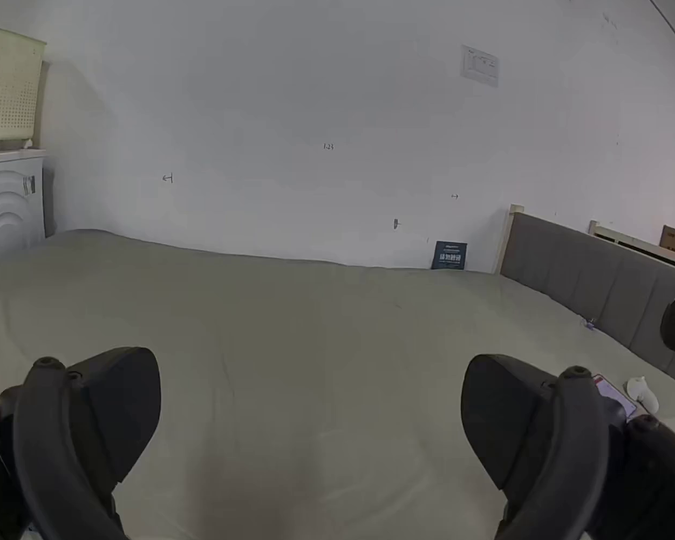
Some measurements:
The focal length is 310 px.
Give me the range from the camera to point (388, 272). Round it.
125 cm.
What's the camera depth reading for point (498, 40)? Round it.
107 cm.
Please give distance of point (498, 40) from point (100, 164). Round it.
195 cm.
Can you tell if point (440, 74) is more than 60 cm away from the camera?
Yes.
